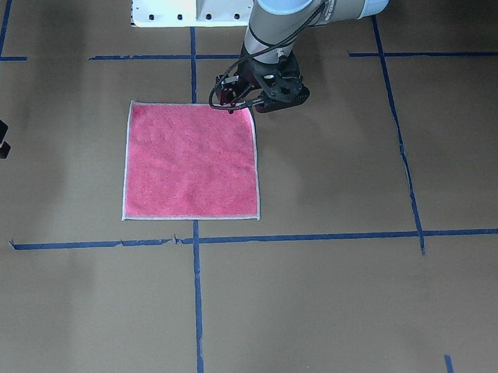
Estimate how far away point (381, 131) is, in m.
0.943
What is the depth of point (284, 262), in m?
0.822
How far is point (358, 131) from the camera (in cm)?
93.4
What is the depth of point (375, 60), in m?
1.015
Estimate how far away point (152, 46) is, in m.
1.004
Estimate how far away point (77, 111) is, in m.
0.930
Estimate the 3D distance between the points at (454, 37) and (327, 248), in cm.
58.5
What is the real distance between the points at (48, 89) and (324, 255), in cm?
62.0
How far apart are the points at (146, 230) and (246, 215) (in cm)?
17.8
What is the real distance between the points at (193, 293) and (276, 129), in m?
0.353
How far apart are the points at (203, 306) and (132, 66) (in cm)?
50.5
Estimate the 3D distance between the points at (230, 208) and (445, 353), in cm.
42.5
